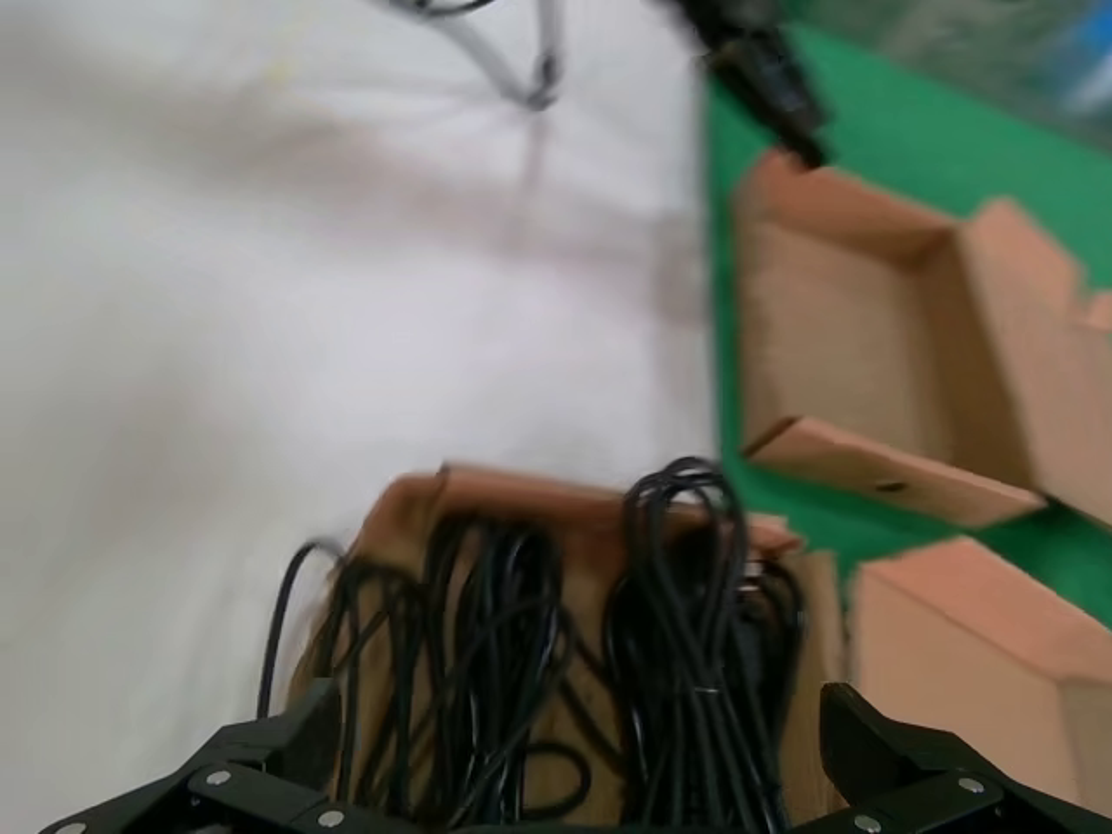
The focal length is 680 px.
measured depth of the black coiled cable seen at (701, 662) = 29.5 centimeters.
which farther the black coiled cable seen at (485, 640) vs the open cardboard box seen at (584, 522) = The open cardboard box.
